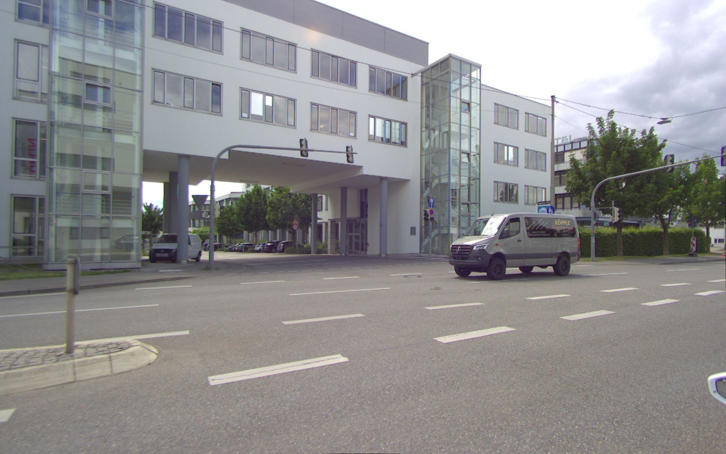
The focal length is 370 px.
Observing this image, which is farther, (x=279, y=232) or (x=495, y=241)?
(x=279, y=232)

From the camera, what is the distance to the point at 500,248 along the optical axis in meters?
13.7

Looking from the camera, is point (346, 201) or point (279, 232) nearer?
point (346, 201)

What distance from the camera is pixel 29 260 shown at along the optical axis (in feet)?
55.2

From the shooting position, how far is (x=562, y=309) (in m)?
6.93

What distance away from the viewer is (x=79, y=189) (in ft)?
60.5

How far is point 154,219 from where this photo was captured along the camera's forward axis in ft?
250

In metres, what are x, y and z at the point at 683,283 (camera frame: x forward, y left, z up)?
(10.59, -9.05, -1.48)

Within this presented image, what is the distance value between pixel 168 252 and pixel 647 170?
32.7m

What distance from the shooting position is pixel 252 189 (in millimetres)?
58493

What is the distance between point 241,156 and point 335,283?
62.5 ft

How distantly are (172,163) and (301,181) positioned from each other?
1330 centimetres

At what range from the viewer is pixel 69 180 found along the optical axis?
1877 centimetres

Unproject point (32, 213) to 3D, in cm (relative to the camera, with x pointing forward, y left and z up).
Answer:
(1822, 1629, 74)

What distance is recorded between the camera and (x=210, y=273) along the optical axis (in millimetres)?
13825

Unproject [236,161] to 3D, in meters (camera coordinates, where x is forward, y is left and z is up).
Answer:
(28.62, 9.95, 5.04)

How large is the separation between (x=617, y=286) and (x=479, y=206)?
25.5 metres

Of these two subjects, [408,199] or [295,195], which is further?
[295,195]

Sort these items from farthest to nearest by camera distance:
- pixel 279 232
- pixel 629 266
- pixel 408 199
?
pixel 279 232
pixel 408 199
pixel 629 266

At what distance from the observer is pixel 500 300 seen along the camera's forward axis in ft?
25.8

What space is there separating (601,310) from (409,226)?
23349 mm

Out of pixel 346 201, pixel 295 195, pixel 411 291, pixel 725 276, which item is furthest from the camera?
pixel 295 195

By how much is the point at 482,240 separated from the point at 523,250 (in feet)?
5.72
